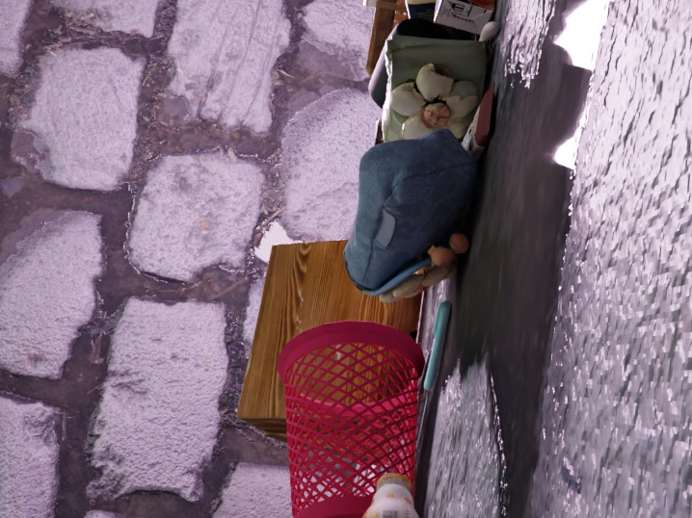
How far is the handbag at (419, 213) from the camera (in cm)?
89.0
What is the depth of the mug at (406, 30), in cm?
105.9
